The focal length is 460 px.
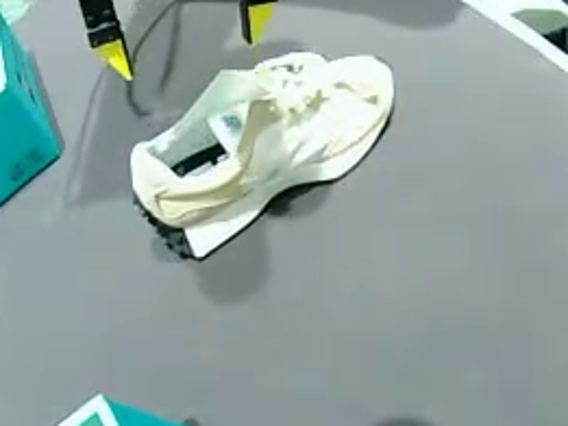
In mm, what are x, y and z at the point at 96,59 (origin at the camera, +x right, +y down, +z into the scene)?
(-303, -263, 681)

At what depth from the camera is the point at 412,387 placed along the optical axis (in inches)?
13.50

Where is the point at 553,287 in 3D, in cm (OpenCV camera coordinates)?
(24.7, 5.9, 36.8)

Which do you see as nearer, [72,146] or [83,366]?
[83,366]

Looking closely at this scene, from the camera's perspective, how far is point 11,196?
55.2cm

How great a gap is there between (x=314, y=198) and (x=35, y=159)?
0.373 metres

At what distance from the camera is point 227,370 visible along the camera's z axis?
0.377m

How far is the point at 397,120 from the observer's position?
0.499 metres

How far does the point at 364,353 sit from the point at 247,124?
215 mm

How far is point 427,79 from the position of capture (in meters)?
0.532

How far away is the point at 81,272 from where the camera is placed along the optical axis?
46.1cm

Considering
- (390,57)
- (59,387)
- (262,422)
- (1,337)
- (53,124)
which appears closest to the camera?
(262,422)

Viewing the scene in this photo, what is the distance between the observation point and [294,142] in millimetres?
415

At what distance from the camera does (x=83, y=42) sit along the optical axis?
0.729 m

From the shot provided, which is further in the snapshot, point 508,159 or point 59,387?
point 508,159

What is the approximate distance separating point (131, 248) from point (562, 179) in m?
0.460

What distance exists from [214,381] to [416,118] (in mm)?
349

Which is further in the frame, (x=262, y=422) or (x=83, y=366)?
(x=83, y=366)

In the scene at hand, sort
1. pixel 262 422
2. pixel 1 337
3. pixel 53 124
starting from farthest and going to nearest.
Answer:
pixel 53 124 > pixel 1 337 > pixel 262 422

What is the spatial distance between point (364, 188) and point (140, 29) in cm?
49.9

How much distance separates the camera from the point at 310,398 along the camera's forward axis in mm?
352

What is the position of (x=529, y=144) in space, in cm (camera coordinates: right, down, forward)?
(26.7, -9.0, 46.1)

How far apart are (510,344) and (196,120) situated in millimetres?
346
